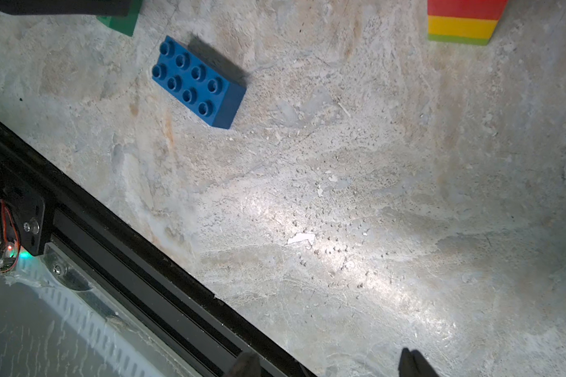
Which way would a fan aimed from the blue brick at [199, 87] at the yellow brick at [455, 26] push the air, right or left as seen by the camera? right
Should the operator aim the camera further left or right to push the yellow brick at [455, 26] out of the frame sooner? left
